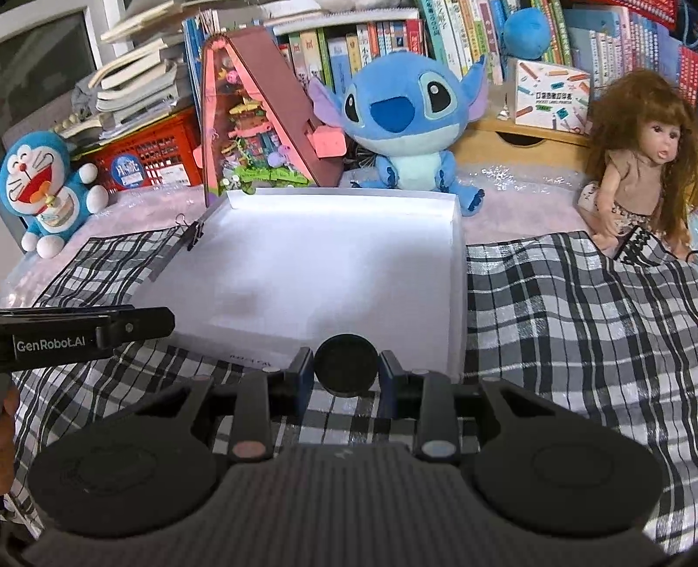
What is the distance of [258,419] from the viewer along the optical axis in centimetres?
6.7

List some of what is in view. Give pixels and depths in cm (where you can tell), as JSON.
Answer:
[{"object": "black clip", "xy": [193, 233], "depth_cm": 35.4}, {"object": "doll", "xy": [636, 162]}, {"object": "blue plush", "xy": [410, 126], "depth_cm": 30.3}, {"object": "round black disc", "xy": [345, 370], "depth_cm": 14.2}, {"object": "checked cloth", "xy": [567, 313], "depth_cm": 23.6}]

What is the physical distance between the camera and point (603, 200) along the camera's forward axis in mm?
299

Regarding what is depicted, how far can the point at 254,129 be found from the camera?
0.360 m

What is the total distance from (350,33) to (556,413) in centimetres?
48.8

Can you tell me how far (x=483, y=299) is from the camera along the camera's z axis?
27.0cm

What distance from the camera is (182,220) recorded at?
0.429 metres

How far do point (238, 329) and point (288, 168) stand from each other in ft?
0.714

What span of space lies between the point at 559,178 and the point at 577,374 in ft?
1.009

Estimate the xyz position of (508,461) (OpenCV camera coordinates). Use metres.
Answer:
(0.030, 0.034, 0.048)

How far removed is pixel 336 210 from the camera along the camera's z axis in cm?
37.6

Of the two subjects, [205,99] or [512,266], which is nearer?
[512,266]

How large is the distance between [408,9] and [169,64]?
35.1 centimetres

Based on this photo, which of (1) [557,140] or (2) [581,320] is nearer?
(2) [581,320]

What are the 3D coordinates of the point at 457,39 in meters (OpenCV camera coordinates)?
(0.161, -0.342, 0.354)

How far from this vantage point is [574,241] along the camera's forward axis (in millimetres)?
290

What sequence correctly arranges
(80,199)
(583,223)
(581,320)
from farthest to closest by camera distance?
(80,199) > (583,223) > (581,320)

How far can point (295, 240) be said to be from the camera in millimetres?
351
